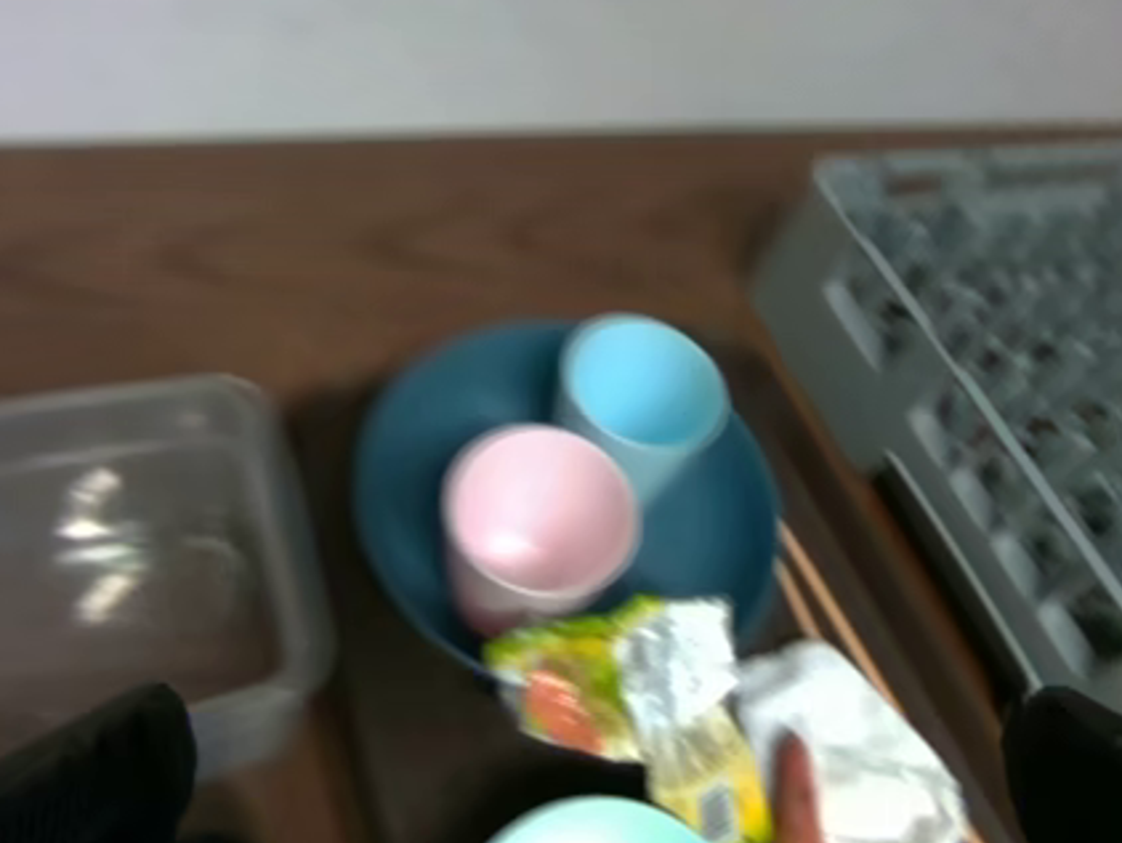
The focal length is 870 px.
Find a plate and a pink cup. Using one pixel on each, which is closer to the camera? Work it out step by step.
Plate: pixel (479, 386), depth ≈ 45.3 cm
Pink cup: pixel (538, 503), depth ≈ 36.7 cm
Depths: 36.7 < 45.3
Answer: pink cup
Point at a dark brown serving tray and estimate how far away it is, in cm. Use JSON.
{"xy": [450, 772], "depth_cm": 36.1}
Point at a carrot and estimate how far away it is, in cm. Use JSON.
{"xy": [793, 799], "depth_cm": 37.4}
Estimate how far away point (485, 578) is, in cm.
32.4
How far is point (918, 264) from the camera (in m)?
0.59
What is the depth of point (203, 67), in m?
0.49
